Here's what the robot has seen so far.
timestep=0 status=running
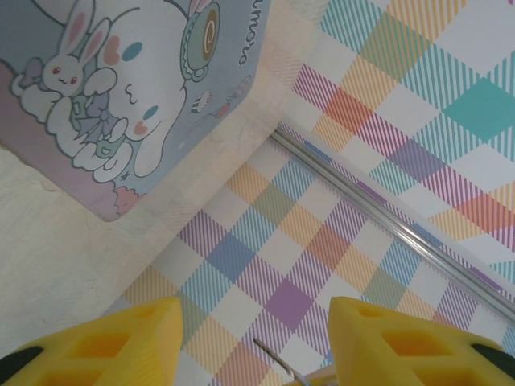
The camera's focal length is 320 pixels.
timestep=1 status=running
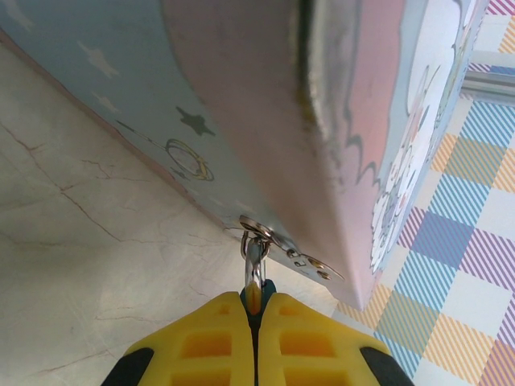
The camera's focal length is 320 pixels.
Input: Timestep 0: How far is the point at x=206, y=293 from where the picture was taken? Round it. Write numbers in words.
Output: seventy-two centimetres
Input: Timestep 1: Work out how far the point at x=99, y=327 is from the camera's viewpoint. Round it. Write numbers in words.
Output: twelve centimetres
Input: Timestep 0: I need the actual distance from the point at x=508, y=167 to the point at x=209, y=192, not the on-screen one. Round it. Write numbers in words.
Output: fifty-five centimetres
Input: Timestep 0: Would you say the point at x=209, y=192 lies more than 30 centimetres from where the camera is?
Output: yep
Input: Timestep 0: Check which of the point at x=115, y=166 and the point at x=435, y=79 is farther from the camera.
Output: the point at x=435, y=79
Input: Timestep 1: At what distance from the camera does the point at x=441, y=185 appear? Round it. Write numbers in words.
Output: sixty-five centimetres
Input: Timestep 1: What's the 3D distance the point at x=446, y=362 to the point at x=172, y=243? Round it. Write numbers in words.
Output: sixty-three centimetres
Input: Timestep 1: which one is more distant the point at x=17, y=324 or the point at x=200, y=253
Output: the point at x=200, y=253
